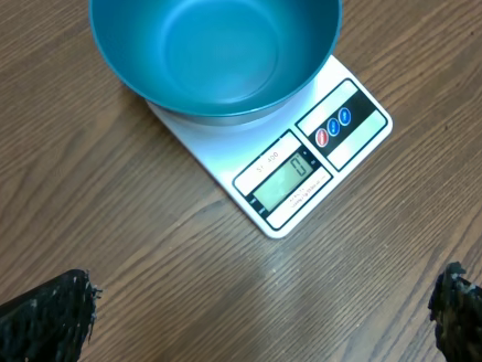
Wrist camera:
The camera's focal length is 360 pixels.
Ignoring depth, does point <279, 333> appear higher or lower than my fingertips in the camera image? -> Lower
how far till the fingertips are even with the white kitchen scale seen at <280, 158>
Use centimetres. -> 19.9 cm
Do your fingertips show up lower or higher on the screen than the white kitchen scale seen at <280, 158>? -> Lower
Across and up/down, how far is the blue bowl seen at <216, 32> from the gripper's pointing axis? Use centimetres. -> Left: 4.3 cm, up: 4.0 cm
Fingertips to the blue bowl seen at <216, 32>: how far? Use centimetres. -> 25.3 cm
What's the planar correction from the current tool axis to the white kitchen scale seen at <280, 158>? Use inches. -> Right: 0.4 in, down: 2.1 in
